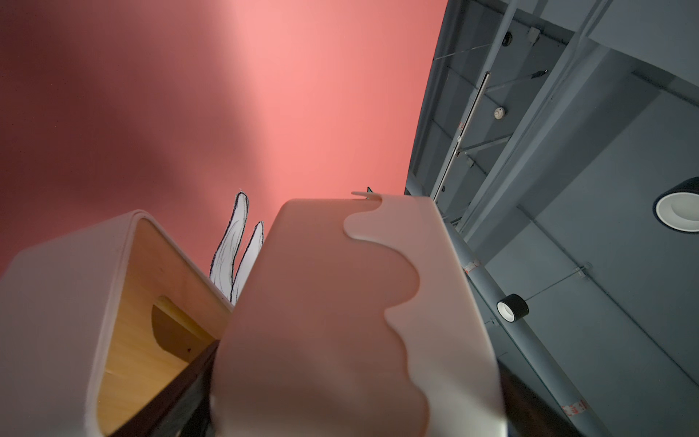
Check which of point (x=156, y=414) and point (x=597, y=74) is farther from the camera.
Looks like point (x=597, y=74).

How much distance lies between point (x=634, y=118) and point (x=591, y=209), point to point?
Just about 0.7 m.

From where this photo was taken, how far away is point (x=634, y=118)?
About 1.6 m.

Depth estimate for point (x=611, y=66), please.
The depth is 1.5 m.

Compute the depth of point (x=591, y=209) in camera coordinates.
2.0 m, roughly.

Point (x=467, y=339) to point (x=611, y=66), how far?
Somewhere around 2.3 m.

